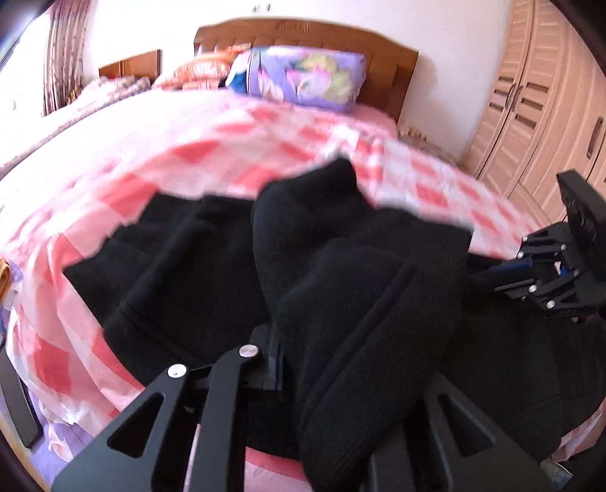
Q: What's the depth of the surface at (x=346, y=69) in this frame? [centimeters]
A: Approx. 86.7 cm.
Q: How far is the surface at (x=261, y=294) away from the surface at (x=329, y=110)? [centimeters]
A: Approx. 107.5 cm.
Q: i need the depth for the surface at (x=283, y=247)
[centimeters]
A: Approx. 12.0 cm.
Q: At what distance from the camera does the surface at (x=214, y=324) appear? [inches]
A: Approx. 4.9 in.
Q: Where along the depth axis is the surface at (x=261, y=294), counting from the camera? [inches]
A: Approx. 5.6 in.
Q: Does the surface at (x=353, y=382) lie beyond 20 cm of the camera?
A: No.
